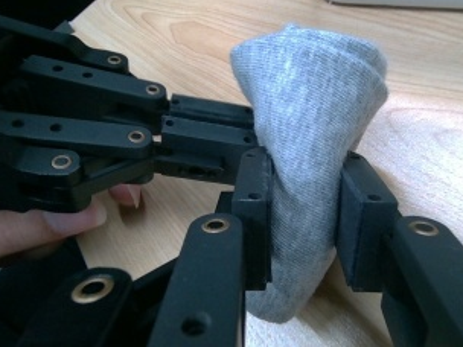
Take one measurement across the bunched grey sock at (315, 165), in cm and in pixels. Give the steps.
Actual span: about 6.2 cm
Edges: (306, 29), (323, 275)
Apparent span = sqrt((323 - 306)^2 + (275 - 29)^2) = 247 px
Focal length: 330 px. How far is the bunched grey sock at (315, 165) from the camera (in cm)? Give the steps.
Depth = focal length * actual span / apparent span = 330 * 6.2 / 247 = 8.3 cm
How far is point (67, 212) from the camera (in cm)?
10.2
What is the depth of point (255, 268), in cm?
7.6
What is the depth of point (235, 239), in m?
0.063
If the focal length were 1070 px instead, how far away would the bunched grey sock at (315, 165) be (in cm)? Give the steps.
Depth = focal length * actual span / apparent span = 1070 * 6.2 / 247 = 26.9 cm
